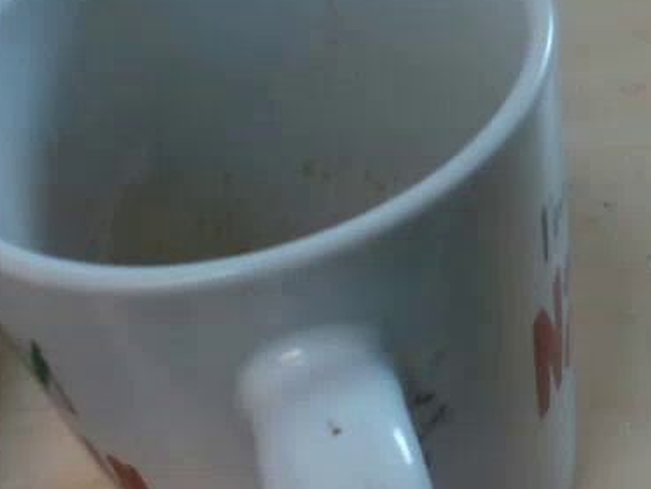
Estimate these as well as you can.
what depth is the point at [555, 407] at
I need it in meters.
Estimated at 0.163 meters.

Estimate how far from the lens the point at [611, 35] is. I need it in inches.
Roughly 11.1 inches from the viewpoint.

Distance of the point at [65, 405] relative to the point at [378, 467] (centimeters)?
~5.2 centimeters

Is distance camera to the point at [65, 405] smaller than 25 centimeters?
Yes

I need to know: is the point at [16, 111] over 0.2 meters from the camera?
No

